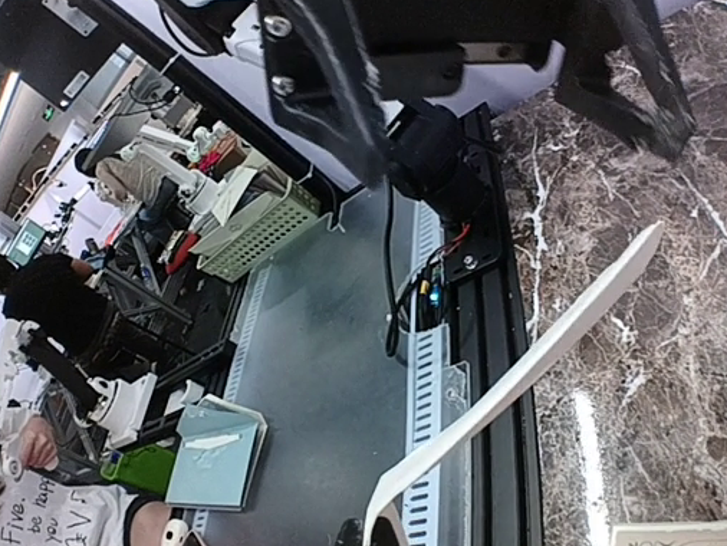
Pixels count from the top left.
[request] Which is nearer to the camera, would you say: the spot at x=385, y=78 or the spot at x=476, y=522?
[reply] the spot at x=385, y=78
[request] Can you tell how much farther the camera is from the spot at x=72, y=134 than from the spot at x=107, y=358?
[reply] 1124 mm
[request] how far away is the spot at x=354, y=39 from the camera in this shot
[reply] 104 mm
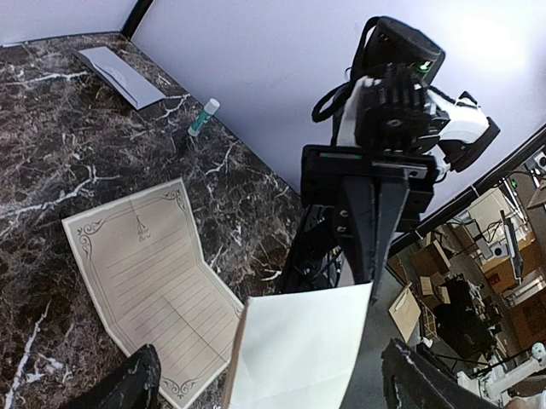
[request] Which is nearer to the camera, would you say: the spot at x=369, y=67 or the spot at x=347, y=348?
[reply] the spot at x=347, y=348
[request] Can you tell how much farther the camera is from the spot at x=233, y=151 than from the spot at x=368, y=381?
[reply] 171 mm
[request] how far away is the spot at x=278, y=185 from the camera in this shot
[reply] 707 mm
